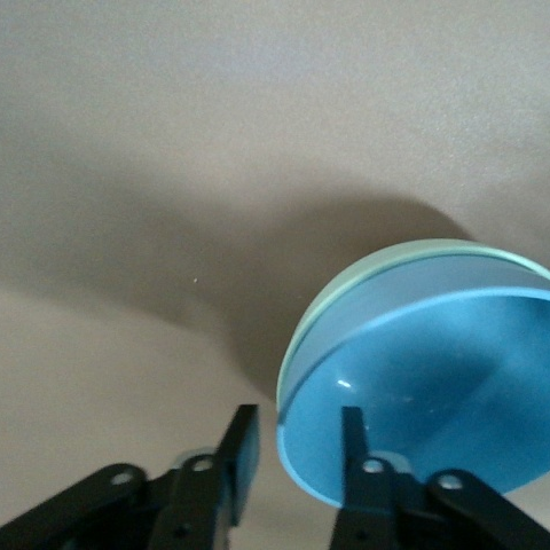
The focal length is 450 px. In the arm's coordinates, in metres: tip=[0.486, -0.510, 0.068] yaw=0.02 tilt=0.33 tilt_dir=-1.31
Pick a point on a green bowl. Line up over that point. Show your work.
Green bowl: pixel (353, 273)
Going straight down, the gripper lands at: (298, 443)
Offset right in the picture ≈ 0.025 m
Offset up in the picture ≈ 0.055 m
Picture right, in the arm's axes = (cos(yaw), sin(yaw)) = (cos(0.02), sin(0.02)) = (1.000, 0.020)
Picture up, in the arm's axes = (-sin(yaw), cos(yaw)) = (-0.020, 1.000)
Move = offset right × picture right + offset up × picture up = 0.025 × (1.000, 0.020) + 0.055 × (-0.020, 1.000) = (0.024, 0.056) m
New position = tip + move = (0.486, -0.510) + (0.024, 0.056) = (0.510, -0.454) m
Length of the move = √(0.024² + 0.056²) = 0.061 m
Already lined up (within 0.02 m)? 0.061 ≥ 0.02, so no
